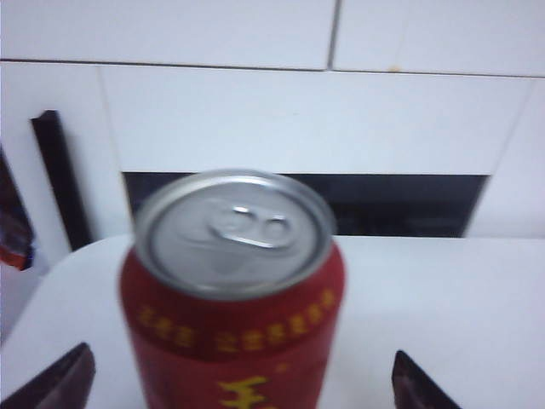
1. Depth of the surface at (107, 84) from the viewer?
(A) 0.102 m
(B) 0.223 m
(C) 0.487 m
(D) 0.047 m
(B)
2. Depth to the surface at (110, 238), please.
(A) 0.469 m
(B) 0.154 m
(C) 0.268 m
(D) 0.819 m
(C)
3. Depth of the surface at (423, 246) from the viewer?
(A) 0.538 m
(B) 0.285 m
(B)
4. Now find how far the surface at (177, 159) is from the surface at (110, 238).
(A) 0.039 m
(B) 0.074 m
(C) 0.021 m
(B)
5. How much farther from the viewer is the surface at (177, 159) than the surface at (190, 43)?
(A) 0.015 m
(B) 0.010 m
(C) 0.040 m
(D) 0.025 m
(C)
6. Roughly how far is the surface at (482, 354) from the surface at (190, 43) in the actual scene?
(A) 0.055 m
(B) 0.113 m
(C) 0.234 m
(C)
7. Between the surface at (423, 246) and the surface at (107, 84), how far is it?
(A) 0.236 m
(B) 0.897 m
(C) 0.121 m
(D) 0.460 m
(A)
